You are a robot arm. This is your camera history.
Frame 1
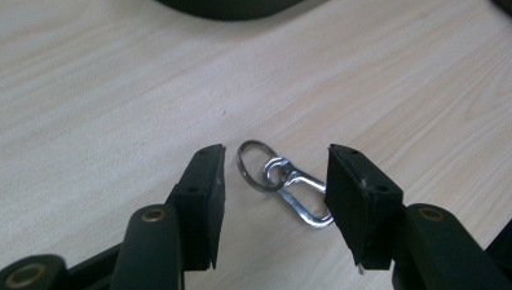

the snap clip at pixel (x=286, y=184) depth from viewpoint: 15.3 centimeters.
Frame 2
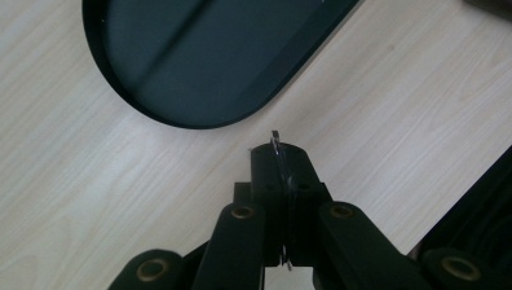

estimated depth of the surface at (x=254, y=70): 23.2 centimeters.
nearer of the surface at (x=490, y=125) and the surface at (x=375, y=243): The surface at (x=375, y=243).
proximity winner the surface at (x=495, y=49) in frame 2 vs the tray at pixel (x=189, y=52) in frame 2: The tray at pixel (x=189, y=52) in frame 2.
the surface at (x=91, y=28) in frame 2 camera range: 19.5 centimeters.
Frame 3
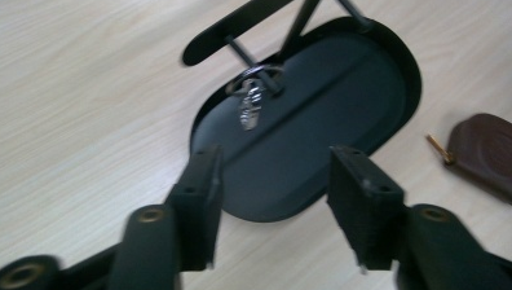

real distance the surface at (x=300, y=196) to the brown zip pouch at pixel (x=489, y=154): 22.7 centimeters.
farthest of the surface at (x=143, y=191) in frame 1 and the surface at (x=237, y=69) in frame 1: The surface at (x=237, y=69) in frame 1.
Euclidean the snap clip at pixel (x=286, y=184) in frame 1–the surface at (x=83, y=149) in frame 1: 10.3 centimeters.
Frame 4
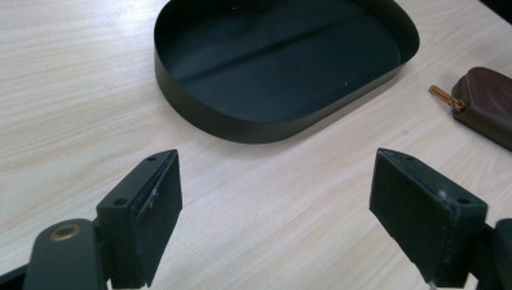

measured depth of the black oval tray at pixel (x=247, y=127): 19.5 centimeters.
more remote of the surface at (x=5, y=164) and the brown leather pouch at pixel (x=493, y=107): The brown leather pouch at pixel (x=493, y=107).
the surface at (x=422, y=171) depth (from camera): 8.3 centimeters.
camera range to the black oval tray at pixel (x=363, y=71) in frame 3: 35.6 centimeters.
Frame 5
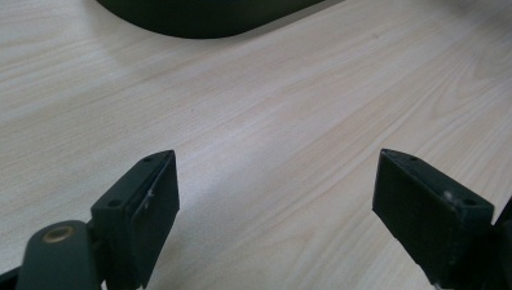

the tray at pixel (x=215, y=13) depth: 16.9 centimeters.
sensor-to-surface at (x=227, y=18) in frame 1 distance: 16.1 centimeters.
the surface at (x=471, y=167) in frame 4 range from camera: 26.7 centimeters.
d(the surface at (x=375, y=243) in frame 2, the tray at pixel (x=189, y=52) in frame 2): 20.4 centimeters.
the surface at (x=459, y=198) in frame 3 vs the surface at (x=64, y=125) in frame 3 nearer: The surface at (x=64, y=125) in frame 3.
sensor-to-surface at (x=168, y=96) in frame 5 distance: 15.8 centimeters.
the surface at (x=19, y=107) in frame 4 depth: 18.1 centimeters.
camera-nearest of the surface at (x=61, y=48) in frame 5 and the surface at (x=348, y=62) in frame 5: The surface at (x=61, y=48) in frame 5.
